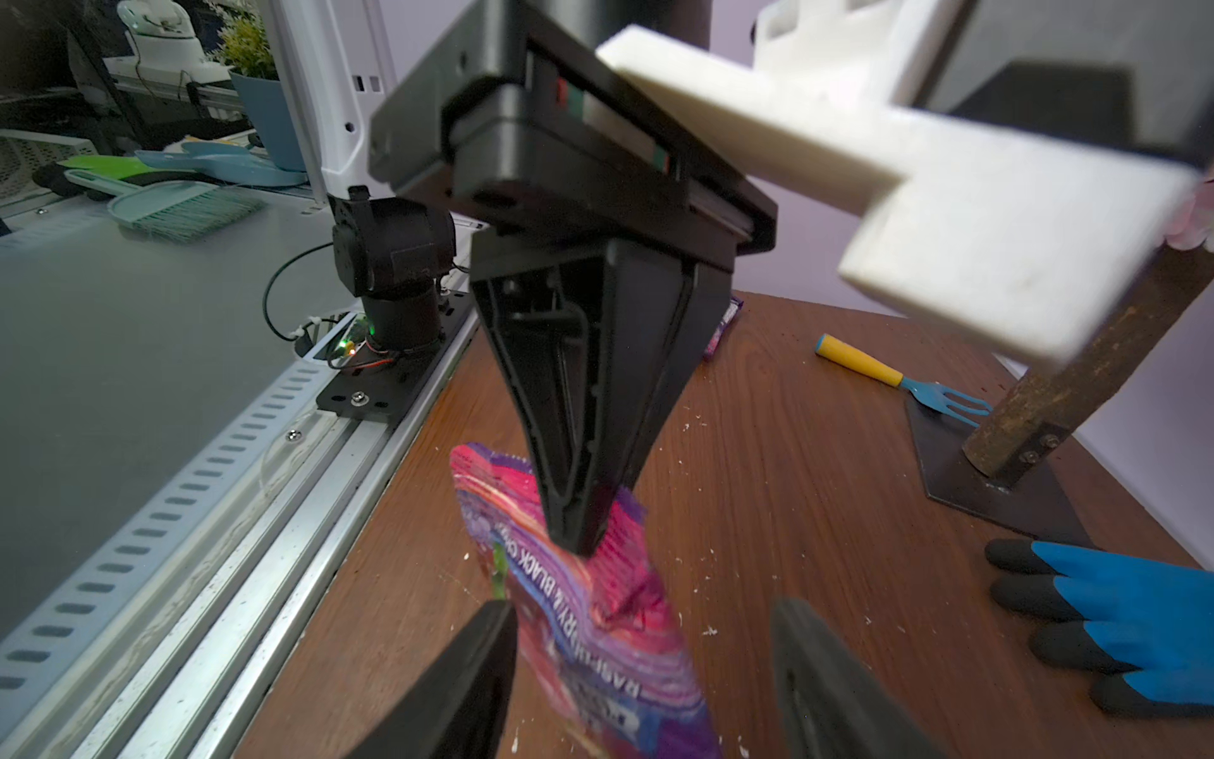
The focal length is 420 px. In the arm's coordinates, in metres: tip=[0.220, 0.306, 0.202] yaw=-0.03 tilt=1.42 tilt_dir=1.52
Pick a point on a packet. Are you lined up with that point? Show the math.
Packet: at (592, 630)
Going straight down, the gripper lands at: (609, 690)
Offset right in the picture ≈ -0.006 m
Offset up in the picture ≈ 0.010 m
Picture right, in the arm's axes = (cos(yaw), sin(yaw)) = (cos(-0.03), sin(-0.03)) = (1.000, -0.030)
Picture up, in the arm's axes = (-sin(yaw), cos(yaw)) = (0.030, 1.000)
Move = offset right × picture right + offset up × picture up = -0.006 × (1.000, -0.030) + 0.010 × (0.030, 1.000) = (-0.006, 0.010) m
Goal = tip + move = (0.220, 0.306) + (-0.006, 0.010) = (0.214, 0.316) m
Distance to move = √((-0.006)² + 0.010²) = 0.012 m
Lined up (within 0.02 m)? 0.012 < 0.02, so yes
